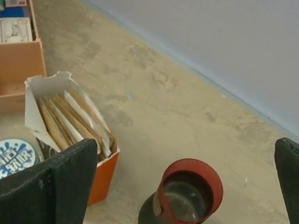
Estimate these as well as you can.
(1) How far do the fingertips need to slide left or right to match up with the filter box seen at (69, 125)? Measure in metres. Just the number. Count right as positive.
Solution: -0.137
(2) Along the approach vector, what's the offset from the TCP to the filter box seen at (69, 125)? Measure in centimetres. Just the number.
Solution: 12.7
